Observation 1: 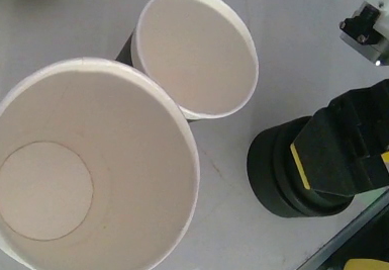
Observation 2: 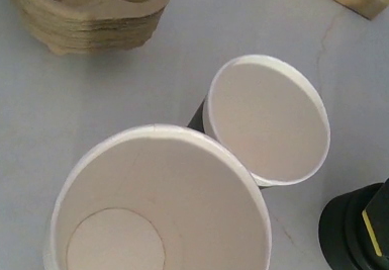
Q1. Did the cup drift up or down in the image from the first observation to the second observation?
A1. down

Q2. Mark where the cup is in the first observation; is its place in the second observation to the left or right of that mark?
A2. right

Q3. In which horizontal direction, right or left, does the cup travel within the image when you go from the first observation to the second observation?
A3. right

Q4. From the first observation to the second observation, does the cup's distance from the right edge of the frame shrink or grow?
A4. shrink

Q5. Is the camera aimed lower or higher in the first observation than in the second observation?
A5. lower

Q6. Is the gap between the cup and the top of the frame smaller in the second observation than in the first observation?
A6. no

